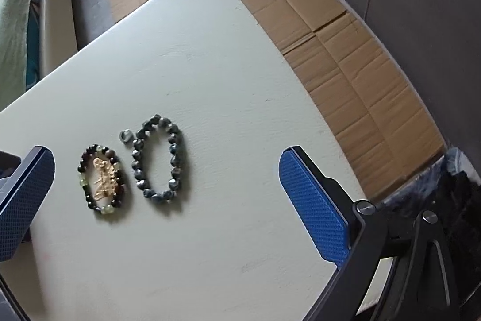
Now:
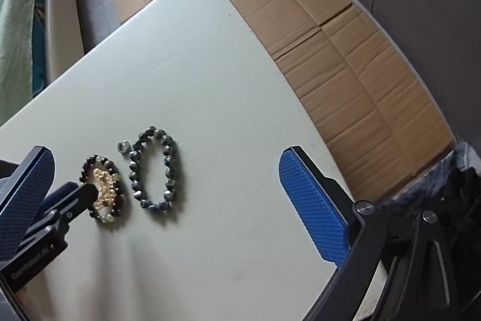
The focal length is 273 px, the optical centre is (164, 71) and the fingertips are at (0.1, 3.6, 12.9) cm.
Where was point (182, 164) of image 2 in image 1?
[188, 153]
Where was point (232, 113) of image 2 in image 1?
[240, 103]
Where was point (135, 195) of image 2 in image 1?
[137, 185]
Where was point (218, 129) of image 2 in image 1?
[225, 118]
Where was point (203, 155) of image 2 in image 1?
[210, 145]
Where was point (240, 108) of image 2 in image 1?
[248, 99]
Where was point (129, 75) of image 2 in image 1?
[132, 65]
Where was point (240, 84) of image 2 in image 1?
[248, 76]
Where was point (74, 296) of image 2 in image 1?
[70, 293]
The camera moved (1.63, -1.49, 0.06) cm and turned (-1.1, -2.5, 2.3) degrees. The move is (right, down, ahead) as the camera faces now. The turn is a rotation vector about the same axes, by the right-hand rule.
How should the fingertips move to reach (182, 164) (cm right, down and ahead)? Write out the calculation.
In image 1: (188, 153)
Lens distortion: small
With the camera's turn undone = (188, 153) rotated by (1.1, 2.5, -2.3) degrees = (203, 146)
Disparity in x = 203 - 182 = 21 px
Pixels from centre = 203 - 164 = 39 px
Depth = (focal length * move right - pixels from centre * move ahead) / disparity = (273 * 1.63 - 39 * 0.06) / 21 = (444.99 - 2.34) / 21 = 442.65 / 21 = 21.1 cm
Right of the camera ~ 1.5 cm
Down from the camera ~ 7.5 cm
Offset = (right, down, depth) - fingertips = (1.5, 7.5, 21.1) - (0.1, 3.6, 12.9) = (1.4, 3.9, 8.2) cm
Between the fingers? no
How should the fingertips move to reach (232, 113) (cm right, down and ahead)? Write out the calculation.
In image 1: (240, 103)
Lens distortion: small
With the camera's turn undone = (240, 103) rotated by (1.1, 2.5, -2.3) degrees = (254, 95)
Disparity in x = 254 - 232 = 22 px
Pixels from centre = 254 - 164 = 90 px
Depth = (focal length * move right - pixels from centre * move ahead) / disparity = (273 * 1.63 - 90 * 0.06) / 22 = (444.99 - 5.4) / 22 = 439.59 / 22 = 20.0 cm
Right of the camera = (x - centre x) * depth / focal length = (232 - 164) * 20.0 / 273 = 5.0 cm
Down from the camera = (y - centre y) * depth / focal length = (113 - 71) * 20.0 / 273 = 3.1 cm
Offset = (right, down, depth) - fingertips = (5.0, 3.1, 20.0) - (0.1, 3.6, 12.9) = (4.9, -0.5, 7.1) cm
Between the fingers? no
